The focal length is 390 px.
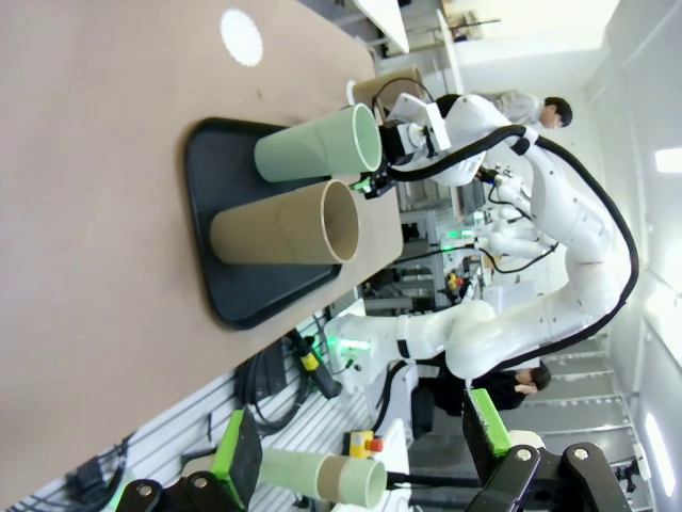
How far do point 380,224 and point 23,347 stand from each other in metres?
0.809

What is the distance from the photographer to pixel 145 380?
0.338 metres

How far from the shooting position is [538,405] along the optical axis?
372.2 centimetres

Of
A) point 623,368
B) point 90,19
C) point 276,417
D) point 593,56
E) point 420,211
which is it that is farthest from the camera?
point 623,368

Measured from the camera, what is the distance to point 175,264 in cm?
38.8

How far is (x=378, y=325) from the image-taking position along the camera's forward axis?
38.02 inches

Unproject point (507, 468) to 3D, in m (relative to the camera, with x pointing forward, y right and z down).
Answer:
(0.081, 0.041, 0.051)

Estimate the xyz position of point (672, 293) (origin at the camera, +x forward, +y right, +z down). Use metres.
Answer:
(2.434, 2.835, 0.266)

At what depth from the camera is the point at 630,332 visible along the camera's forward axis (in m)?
3.379

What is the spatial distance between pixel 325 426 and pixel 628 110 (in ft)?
13.411

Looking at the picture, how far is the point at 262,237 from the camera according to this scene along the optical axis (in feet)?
1.285

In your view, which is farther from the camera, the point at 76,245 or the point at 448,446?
the point at 448,446

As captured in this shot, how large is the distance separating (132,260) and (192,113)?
19.3cm

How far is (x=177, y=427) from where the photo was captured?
0.525m

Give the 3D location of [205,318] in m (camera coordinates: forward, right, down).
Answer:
(0.422, -0.156, 0.064)

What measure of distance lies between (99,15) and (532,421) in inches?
174.08

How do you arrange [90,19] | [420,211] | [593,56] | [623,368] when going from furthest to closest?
[623,368] → [593,56] → [420,211] → [90,19]

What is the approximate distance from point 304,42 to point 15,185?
0.597m

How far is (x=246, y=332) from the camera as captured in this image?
482 millimetres

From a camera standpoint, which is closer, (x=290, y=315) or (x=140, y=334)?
(x=140, y=334)

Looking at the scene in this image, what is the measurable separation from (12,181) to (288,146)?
0.334 meters

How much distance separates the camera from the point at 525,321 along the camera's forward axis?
2.471 ft

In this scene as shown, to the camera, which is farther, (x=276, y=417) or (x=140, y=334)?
(x=276, y=417)
